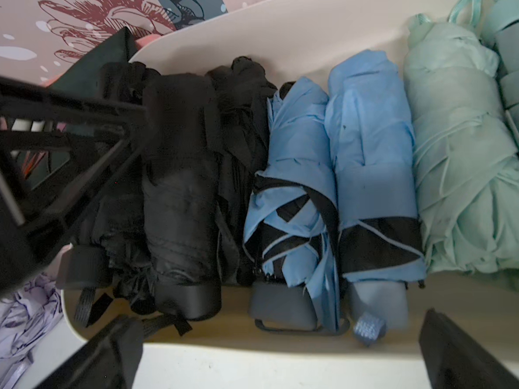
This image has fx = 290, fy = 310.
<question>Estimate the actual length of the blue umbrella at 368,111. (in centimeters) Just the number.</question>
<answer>16.4</answer>
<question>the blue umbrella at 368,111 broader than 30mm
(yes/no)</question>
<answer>yes</answer>
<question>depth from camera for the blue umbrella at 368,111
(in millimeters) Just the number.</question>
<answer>187</answer>
